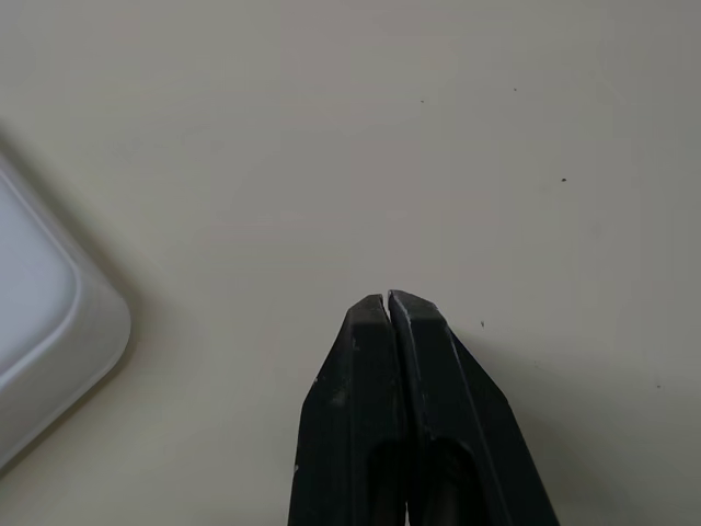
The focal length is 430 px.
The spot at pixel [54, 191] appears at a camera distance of 16.8 cm.
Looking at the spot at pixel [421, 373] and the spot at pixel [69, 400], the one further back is the spot at pixel [69, 400].
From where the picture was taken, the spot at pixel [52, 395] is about 12.1 cm away.
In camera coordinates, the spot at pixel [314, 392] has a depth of 6.6 cm.
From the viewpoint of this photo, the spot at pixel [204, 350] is 12.6 cm away.
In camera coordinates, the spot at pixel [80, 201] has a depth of 16.3 cm.
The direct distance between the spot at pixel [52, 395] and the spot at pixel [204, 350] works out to 4.4 cm.
